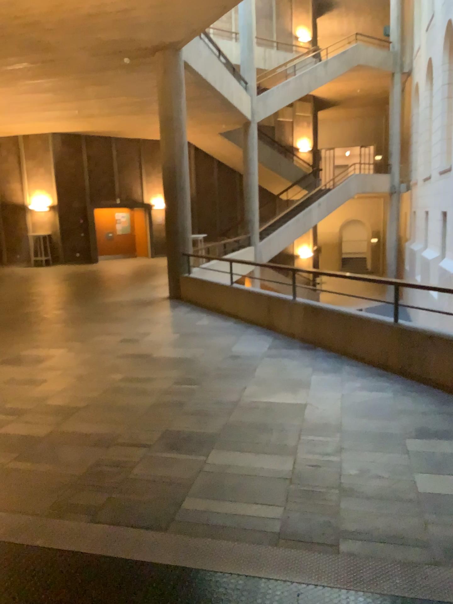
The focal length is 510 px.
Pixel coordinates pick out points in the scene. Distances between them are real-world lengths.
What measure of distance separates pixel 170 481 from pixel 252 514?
2.03ft

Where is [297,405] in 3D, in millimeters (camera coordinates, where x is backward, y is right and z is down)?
(-4344, 616, 948)

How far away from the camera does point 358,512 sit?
9.19ft

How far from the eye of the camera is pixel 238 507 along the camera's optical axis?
288cm

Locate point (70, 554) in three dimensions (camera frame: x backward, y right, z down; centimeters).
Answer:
(-249, -76, 127)

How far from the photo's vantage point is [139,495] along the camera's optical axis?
302cm

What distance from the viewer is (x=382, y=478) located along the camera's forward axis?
3.13 metres

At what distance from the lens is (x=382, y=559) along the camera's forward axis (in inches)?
94.8

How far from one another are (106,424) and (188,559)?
71.7 inches

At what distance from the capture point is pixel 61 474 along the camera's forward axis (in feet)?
10.8

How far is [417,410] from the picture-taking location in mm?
4168

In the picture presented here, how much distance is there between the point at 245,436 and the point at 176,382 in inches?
53.6

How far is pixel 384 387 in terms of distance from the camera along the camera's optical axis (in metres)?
4.72

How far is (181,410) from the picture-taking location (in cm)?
433

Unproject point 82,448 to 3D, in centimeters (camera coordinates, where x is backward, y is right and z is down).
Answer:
(-366, -103, 110)

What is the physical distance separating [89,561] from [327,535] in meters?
1.20
